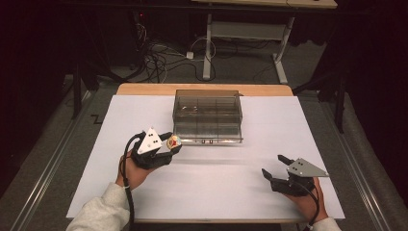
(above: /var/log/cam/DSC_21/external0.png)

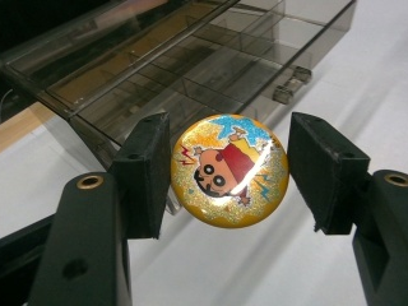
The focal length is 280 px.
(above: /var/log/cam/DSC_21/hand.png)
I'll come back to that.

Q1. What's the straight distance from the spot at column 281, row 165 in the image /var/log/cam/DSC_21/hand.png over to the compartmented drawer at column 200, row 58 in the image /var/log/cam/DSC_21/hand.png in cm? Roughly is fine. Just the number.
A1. 16

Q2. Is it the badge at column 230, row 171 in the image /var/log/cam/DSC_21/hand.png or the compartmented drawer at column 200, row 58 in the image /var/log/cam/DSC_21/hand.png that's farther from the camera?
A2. compartmented drawer

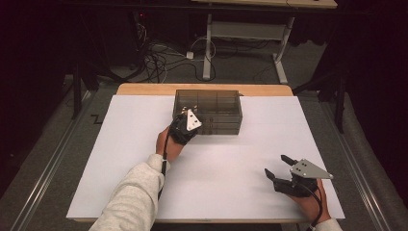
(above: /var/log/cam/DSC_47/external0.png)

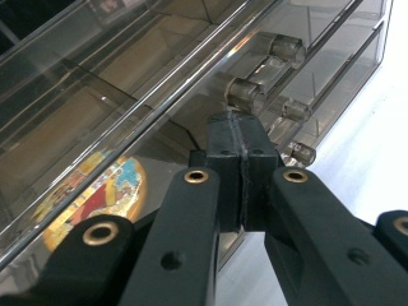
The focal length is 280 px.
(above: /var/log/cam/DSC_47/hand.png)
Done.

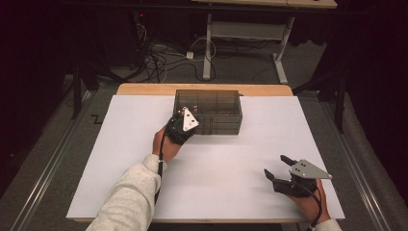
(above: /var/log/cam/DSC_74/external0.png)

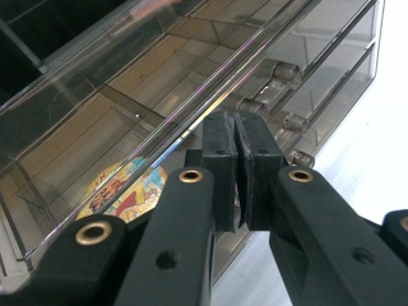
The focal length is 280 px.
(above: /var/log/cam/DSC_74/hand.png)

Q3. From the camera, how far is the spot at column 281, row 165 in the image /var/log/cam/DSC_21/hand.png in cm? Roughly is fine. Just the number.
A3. 10

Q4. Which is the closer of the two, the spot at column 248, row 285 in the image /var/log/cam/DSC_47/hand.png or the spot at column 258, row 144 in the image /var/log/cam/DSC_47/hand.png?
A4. spot at column 258, row 144 in the image /var/log/cam/DSC_47/hand.png

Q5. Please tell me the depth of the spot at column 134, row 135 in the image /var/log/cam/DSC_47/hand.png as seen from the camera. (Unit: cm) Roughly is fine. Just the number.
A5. 8

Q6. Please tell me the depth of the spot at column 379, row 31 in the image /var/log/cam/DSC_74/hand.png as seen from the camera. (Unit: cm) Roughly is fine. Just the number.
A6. 18

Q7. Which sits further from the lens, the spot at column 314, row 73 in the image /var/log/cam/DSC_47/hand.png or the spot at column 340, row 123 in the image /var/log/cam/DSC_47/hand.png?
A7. spot at column 340, row 123 in the image /var/log/cam/DSC_47/hand.png

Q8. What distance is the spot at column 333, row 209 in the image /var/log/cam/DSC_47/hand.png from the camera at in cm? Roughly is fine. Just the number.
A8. 6

